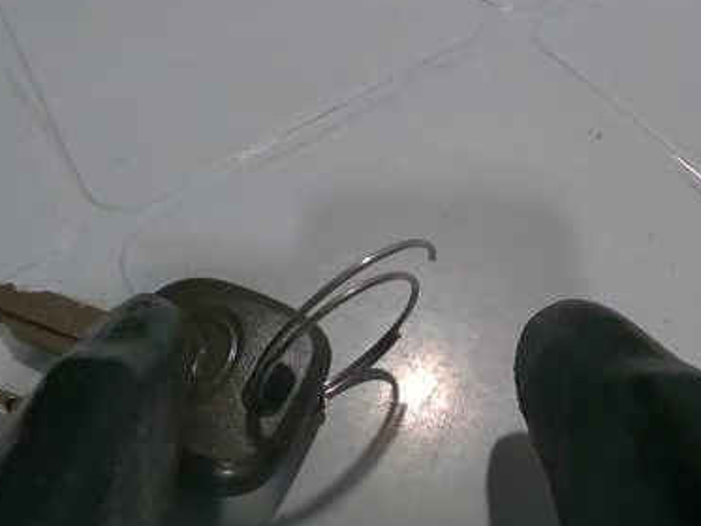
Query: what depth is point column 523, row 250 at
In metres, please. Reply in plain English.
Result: Point column 523, row 250 is at a depth of 0.141 meters.
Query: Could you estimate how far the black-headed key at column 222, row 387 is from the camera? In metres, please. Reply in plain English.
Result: From where the picture was taken, the black-headed key at column 222, row 387 is about 0.108 meters away.
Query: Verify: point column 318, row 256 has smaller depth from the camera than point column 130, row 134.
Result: Yes
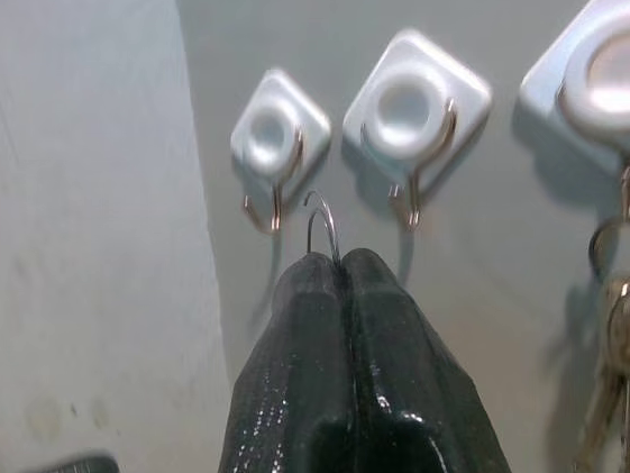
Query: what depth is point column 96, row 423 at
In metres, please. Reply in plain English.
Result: Point column 96, row 423 is at a depth of 0.339 meters.
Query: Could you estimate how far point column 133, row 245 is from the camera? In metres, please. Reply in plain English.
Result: From where the picture was taken, point column 133, row 245 is about 0.269 meters away.
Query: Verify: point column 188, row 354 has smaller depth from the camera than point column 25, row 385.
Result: Yes
